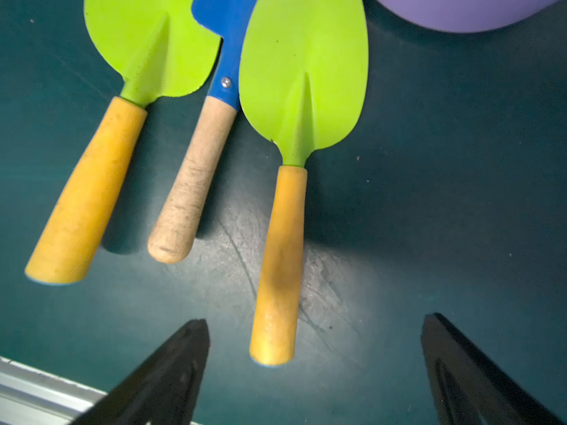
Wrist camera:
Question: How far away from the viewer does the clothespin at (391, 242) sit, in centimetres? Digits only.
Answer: No clothespin in view.

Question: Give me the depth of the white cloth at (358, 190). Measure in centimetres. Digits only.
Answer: No white cloth visible.

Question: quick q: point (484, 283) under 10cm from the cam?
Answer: No.

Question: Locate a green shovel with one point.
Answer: (297, 147)

